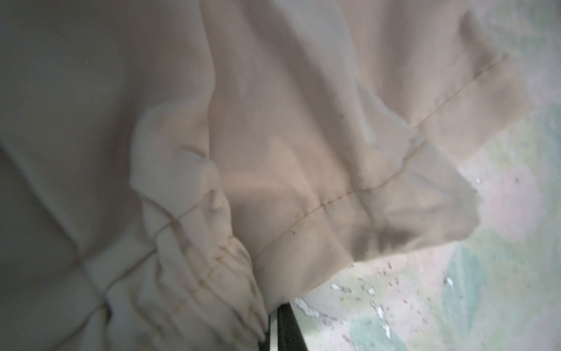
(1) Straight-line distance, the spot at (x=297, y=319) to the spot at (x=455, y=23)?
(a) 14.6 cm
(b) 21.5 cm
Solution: (a)
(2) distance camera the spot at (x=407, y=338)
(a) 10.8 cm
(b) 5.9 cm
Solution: (a)
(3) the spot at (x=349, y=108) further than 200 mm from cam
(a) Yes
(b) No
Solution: (b)
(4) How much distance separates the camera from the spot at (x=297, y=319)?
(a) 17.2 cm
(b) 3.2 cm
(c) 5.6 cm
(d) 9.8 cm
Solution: (d)
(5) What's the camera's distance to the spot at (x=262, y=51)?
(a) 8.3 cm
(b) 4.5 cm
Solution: (a)
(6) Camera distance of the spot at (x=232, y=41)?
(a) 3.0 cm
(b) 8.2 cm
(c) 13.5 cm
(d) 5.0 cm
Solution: (b)
